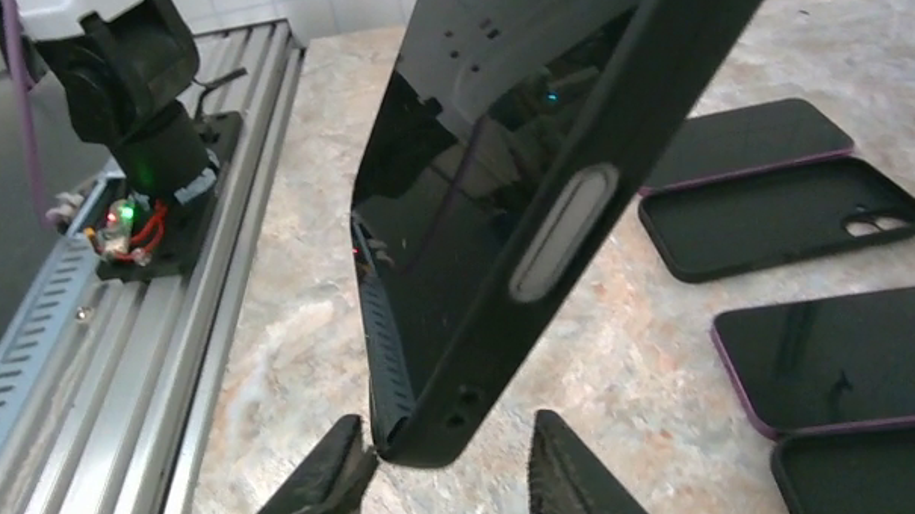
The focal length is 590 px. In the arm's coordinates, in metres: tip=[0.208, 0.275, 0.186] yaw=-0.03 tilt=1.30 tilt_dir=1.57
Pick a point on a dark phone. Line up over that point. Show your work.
Dark phone: pixel (818, 365)
Spot straight below the gripper: (449, 445)
Error right in the image ≈ 0.156 m
Error up in the image ≈ 0.118 m
Image right, in the arm's axes = (cos(yaw), sin(yaw)) = (cos(-0.03), sin(-0.03)) = (1.000, -0.030)
Image up, in the arm's axes = (-sin(yaw), cos(yaw)) = (0.030, 1.000)
Move = error right * image right + error up * image up = 0.156 * (1.000, -0.030) + 0.118 * (0.030, 1.000) = (0.160, 0.113) m
New position = tip + move = (0.208, 0.275) + (0.160, 0.113) = (0.368, 0.388) m
Distance to move = sqrt(0.160^2 + 0.113^2) = 0.196 m
Lined up before moving (within 0.02 m)? 0.196 >= 0.02, so no
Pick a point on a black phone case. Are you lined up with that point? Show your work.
Black phone case: pixel (711, 232)
Spot straight below the gripper: (449, 445)
Error right in the image ≈ 0.139 m
Error up in the image ≈ 0.216 m
Image right, in the arm's axes = (cos(yaw), sin(yaw)) = (cos(-0.03), sin(-0.03)) = (1.000, -0.030)
Image up, in the arm's axes = (-sin(yaw), cos(yaw)) = (0.030, 1.000)
Move = error right * image right + error up * image up = 0.139 * (1.000, -0.030) + 0.216 * (0.030, 1.000) = (0.145, 0.212) m
New position = tip + move = (0.208, 0.275) + (0.145, 0.212) = (0.353, 0.487) m
Distance to move = sqrt(0.145^2 + 0.212^2) = 0.257 m
Lined up (within 0.02 m)? 0.257 >= 0.02, so no
